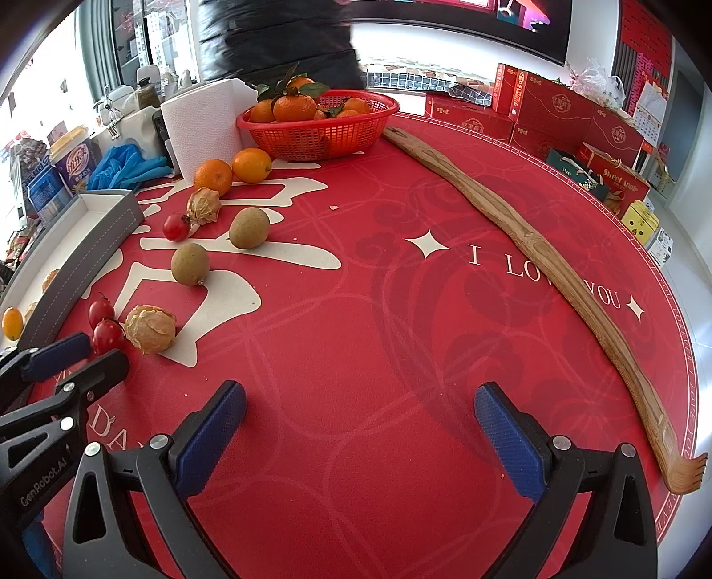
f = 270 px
how far apart the spot at x=148, y=257 and the spot at x=374, y=214
Measure in cm. Format: JSON
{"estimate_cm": 17.9}
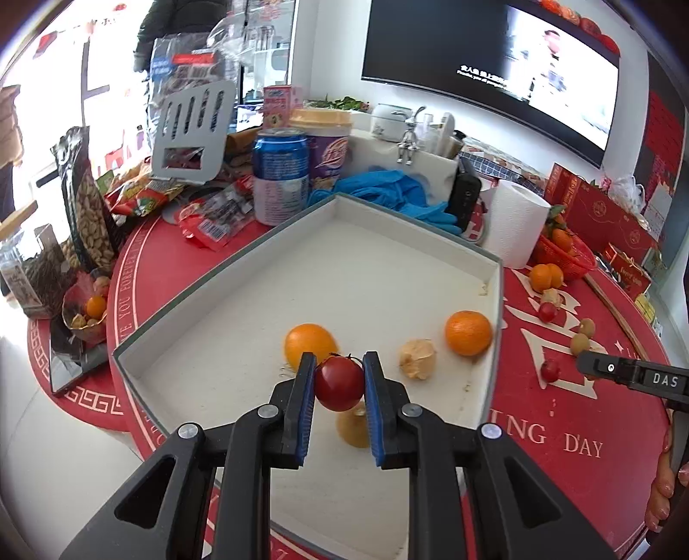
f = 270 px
how far apart the spot at x=280, y=201 and the spot at x=500, y=181
Measure in cm. Format: JSON
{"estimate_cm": 27.2}
